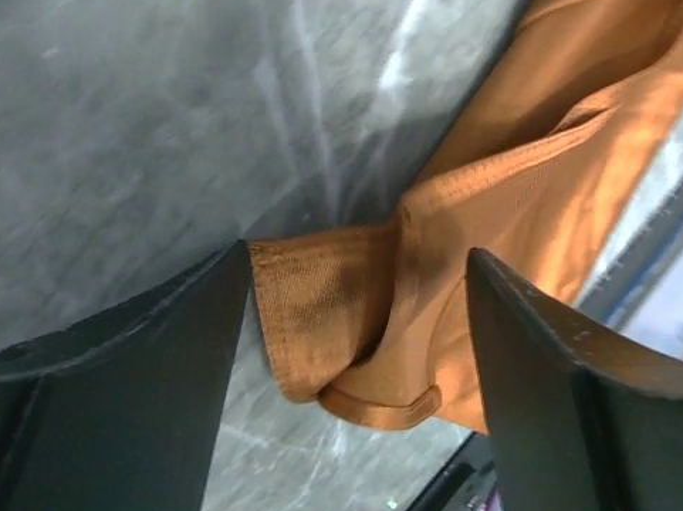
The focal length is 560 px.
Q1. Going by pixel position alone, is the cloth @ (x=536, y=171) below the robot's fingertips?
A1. Nope.

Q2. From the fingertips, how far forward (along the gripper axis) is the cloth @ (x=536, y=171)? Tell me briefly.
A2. 4.4cm or so.

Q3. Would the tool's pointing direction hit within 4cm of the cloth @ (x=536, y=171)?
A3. nope

